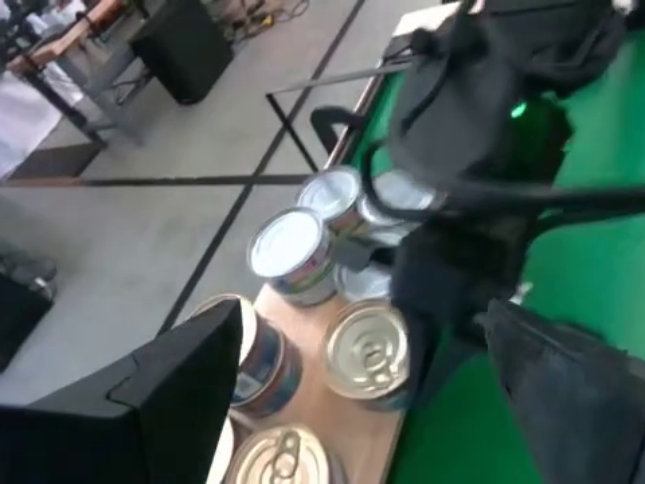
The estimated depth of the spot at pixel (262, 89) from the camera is 9.6 ft.
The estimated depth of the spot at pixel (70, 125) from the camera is 13.9 ft.
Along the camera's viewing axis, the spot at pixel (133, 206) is 9.1 ft out.
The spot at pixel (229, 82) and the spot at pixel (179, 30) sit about 1.6 ft from each other.
